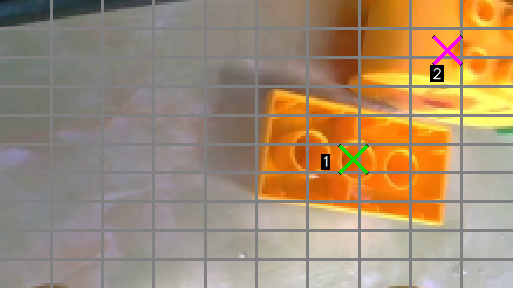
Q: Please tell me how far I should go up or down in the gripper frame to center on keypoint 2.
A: 0.019 m up
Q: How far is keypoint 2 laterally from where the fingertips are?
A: 0.064 m to the right
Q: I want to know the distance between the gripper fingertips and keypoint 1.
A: 0.077 m
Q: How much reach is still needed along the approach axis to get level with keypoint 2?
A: 0.071 m
